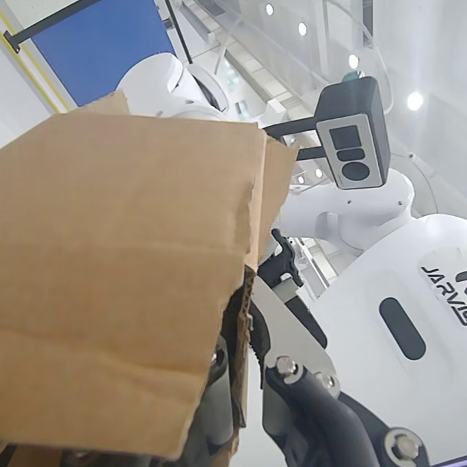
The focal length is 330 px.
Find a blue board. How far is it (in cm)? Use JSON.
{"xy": [90, 50], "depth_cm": 235.5}
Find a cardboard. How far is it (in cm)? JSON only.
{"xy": [50, 303], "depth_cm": 6.6}
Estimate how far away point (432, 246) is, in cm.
34.0
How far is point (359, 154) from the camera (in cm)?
20.0
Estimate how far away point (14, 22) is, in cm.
208.9
